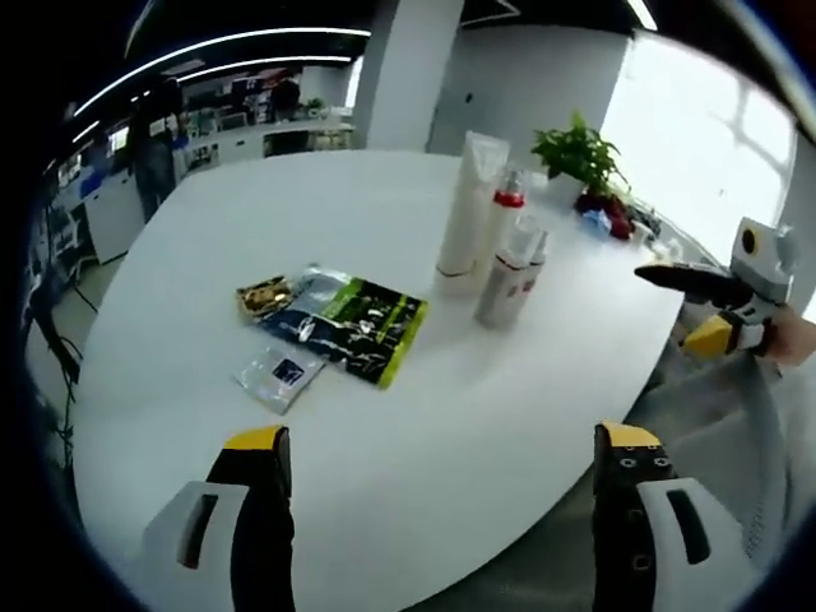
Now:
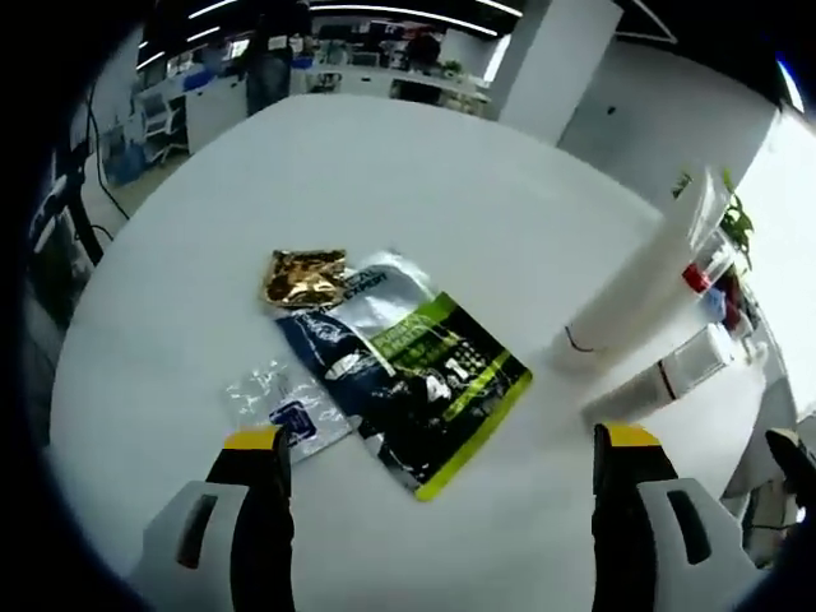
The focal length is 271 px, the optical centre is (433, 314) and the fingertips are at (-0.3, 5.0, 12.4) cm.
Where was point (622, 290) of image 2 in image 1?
[455, 226]
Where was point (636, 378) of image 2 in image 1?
[490, 274]
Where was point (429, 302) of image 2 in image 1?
[346, 285]
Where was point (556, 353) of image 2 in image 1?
[439, 286]
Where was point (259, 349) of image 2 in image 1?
[250, 344]
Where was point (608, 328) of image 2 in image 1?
[464, 256]
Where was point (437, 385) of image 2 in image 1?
[367, 323]
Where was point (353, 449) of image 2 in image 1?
[330, 372]
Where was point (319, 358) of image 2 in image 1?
[292, 332]
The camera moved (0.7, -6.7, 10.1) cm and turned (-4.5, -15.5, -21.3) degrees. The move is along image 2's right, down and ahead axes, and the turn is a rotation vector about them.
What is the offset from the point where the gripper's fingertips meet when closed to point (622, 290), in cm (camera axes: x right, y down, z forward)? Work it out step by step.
In image 1: (455, 226)
Lens distortion: noticeable, but triangulation still works here
Without the rotation = (455, 226) rotated by (4.5, 15.5, 21.3) degrees = (572, 224)
Disparity in y = 224 - 290 = -66 px
Pixels from centre = 224 - 314 = -90 px
Depth = (focal length · move down - pixels from centre · move ahead) / disparity = (271 · (-6.7) - (-90) · 10.1) / (-66) = (-1815.7 - (-909)) / (-66) = -906.7 / (-66) = 13.7 cm
Right of the camera ≈ 11.7 cm
Down from the camera ≈ -1.5 cm
From the fingertips = (right, down, depth) - fingertips = (11.7, -1.5, 13.7) - (-0.3, 5.0, 12.4) = (12.0, -6.5, 1.3) cm
If I closed now, would that point be between the fingertips? no
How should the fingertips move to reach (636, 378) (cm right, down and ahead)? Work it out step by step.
In image 1: (490, 274)
Lens distortion: too large to triangulate
Depth ≈ 13.4 cm
Right of the camera ≈ 13.0 cm
Down from the camera ≈ 4.1 cm
From the fingertips = (right, down, depth) - fingertips = (13.0, 4.1, 13.4) - (-0.3, 5.0, 12.4) = (13.3, -0.9, 1.0) cm
If I closed now, would that point be between the fingertips? no
